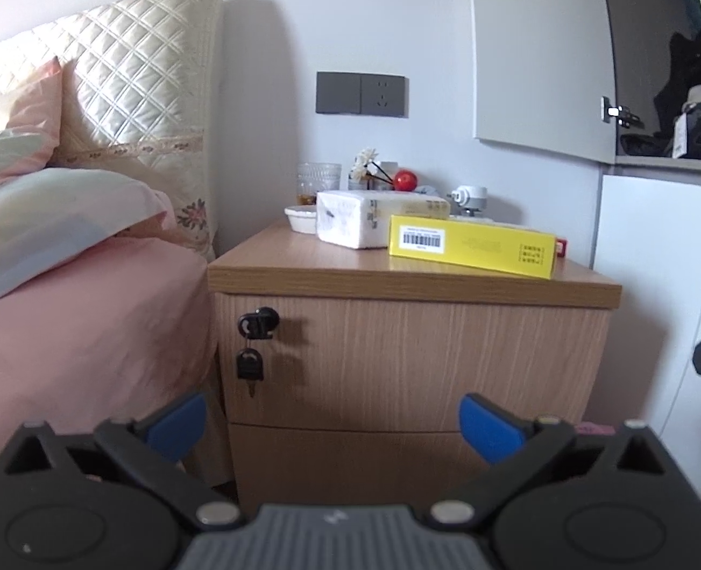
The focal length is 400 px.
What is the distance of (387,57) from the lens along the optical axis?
2.265 ft

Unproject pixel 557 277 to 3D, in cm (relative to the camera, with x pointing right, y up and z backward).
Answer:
(19.7, 0.9, -34.3)

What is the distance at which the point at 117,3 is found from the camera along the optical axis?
20.64 inches

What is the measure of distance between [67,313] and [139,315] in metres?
0.096

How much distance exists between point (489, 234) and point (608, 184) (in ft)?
2.037

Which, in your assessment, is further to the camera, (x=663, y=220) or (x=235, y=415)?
(x=663, y=220)

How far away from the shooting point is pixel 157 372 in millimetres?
388

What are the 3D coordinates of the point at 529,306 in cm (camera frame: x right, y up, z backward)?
(16.7, -1.9, -34.5)

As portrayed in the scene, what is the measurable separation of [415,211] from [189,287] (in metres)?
0.312

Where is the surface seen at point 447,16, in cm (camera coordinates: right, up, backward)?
(20.2, 55.4, -66.6)

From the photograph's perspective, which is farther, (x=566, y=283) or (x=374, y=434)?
(x=374, y=434)

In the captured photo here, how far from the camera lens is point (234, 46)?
66.7 centimetres

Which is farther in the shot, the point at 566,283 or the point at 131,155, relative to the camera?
the point at 131,155

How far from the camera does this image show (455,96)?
0.714m

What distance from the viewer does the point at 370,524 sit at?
56mm

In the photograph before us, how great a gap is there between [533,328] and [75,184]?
0.518 metres

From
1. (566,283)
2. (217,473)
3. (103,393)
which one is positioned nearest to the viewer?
(103,393)

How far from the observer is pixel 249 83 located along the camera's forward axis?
2.266ft

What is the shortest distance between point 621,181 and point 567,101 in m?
0.203

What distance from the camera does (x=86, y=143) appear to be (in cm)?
56.2

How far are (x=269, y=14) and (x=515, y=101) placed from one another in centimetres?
52.2

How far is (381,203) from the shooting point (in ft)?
1.331

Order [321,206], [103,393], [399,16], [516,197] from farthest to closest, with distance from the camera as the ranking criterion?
[516,197] → [399,16] → [321,206] → [103,393]
